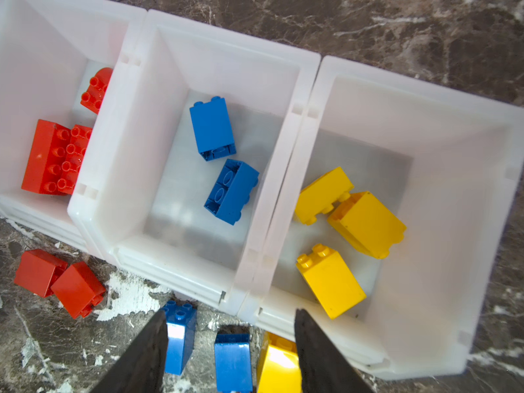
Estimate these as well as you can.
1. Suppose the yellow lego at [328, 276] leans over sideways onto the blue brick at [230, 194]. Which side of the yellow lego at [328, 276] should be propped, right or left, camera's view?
Left.
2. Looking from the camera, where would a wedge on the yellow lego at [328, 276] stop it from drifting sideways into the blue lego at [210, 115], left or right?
Left.
